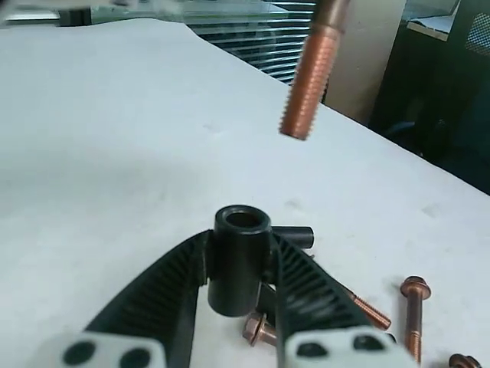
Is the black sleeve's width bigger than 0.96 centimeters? yes
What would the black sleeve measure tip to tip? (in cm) 3.9 centimeters
